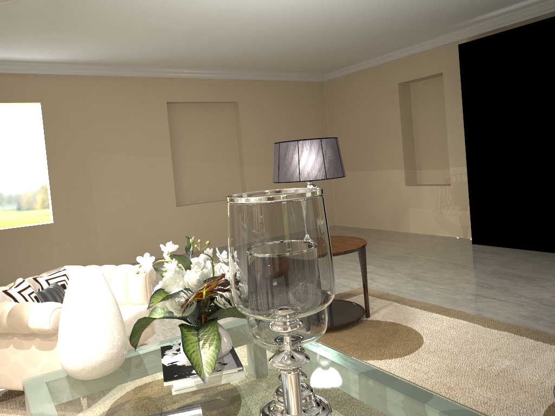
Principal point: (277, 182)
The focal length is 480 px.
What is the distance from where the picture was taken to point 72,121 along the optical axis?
17.9 ft

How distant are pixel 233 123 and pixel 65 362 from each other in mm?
5215

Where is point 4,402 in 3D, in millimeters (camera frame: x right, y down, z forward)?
(-1333, 1075, 2340)

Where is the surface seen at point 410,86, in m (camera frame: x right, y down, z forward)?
(1.75, -1.26, 6.32)

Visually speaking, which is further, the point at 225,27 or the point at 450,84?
the point at 450,84

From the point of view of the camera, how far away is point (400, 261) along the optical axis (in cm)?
465

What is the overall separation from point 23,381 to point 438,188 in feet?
19.9

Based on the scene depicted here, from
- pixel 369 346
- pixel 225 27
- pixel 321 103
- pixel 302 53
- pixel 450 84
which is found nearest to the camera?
pixel 369 346

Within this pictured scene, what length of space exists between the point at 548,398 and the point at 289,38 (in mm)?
4086

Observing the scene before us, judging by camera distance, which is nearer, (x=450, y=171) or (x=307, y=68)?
(x=450, y=171)

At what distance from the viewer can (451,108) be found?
556 centimetres

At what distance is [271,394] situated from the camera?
573cm

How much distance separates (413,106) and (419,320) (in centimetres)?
392

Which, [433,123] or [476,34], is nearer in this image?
[476,34]

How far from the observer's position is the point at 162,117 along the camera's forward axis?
6.03 meters

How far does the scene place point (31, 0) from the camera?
3.44 meters

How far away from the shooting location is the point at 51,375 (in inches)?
255

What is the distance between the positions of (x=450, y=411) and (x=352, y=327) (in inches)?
109

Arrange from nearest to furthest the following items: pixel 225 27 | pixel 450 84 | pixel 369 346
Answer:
pixel 369 346, pixel 225 27, pixel 450 84

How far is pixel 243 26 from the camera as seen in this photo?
4.52 metres

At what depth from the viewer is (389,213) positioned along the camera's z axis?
6.53 m

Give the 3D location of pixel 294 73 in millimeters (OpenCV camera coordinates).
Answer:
(244, -1603, 7094)

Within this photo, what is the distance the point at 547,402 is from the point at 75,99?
5249 millimetres
